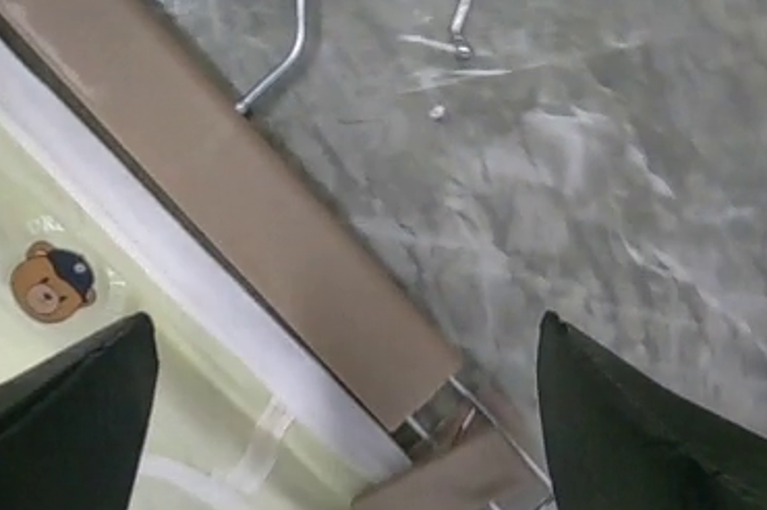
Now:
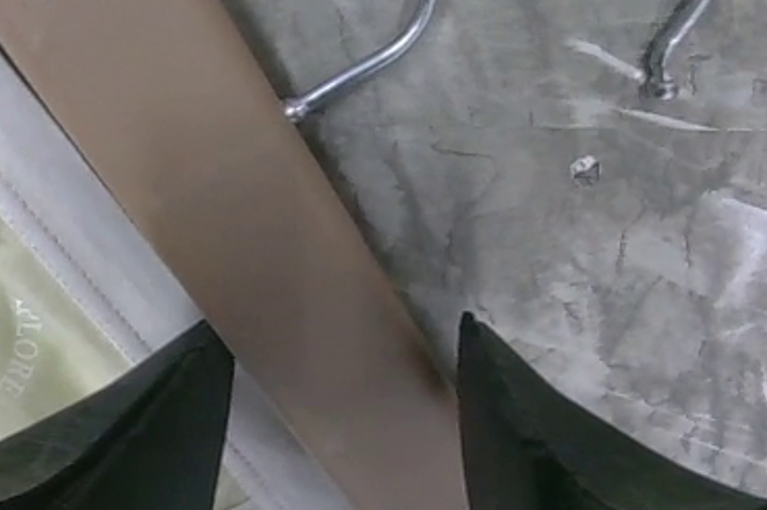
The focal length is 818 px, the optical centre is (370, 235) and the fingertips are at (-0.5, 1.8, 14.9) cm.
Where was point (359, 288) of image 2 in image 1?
[317, 227]
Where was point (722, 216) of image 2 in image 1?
[543, 127]
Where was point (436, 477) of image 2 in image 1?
[407, 355]
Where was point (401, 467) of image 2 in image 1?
[376, 349]
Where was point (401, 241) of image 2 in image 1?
[337, 188]
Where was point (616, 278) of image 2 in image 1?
[488, 187]
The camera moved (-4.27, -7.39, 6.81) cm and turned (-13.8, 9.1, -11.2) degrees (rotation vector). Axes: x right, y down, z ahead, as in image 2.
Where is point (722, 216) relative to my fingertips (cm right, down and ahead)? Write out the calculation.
Match in image 1: (543, 127)
Lens distortion: small
Corrected for the turn = (543, 127) rotated by (13.8, -9.1, 11.2) degrees = (455, -53)
Parallax in y = -53 - 216 = -269 px
Pixels from centre = -53 - 235 = -288 px
Depth = (focal length * move down - pixels from centre * move ahead) / parallax = (818 * (-7.39) - (-288) * 6.81) / (-269) = (-6045.02 - (-1961.28)) / (-269) = -4083.74 / (-269) = 15.2 cm
Right of the camera = (x - centre x) * depth / focal length = (722 - 370) * 15.2 / 818 = 6.5 cm
Down from the camera = (y - centre y) * depth / focal length = (216 - 235) * 15.2 / 818 = -0.4 cm
Offset = (right, down, depth) - fingertips = (6.5, -0.4, 15.2) - (-0.5, 1.8, 14.9) = (7.0, -2.2, 0.3) cm
If I closed now, would that point be between the fingertips? no
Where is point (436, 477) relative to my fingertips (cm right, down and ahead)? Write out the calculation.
Match in image 1: (407, 355)
Lens distortion: small
Corrected for the turn = (407, 355) rotated by (13.8, -9.1, 11.2) degrees = (272, 150)
Parallax in y = 150 - 477 = -327 px
Pixels from centre = 150 - 235 = -85 px
Depth = (focal length * move down - pixels from centre * move ahead) / parallax = (818 * (-7.39) - (-85) * 6.81) / (-327) = (-6045.02 - (-578.85)) / (-327) = -5466.17 / (-327) = 16.7 cm
Right of the camera = (x - centre x) * depth / focal length = (436 - 370) * 16.7 / 818 = 1.3 cm
Down from the camera = (y - centre y) * depth / focal length = (477 - 235) * 16.7 / 818 = 4.9 cm
Offset = (right, down, depth) - fingertips = (1.3, 4.9, 16.7) - (-0.5, 1.8, 14.9) = (1.8, 3.1, 1.8) cm
If I closed now, would that point be between the fingertips? no
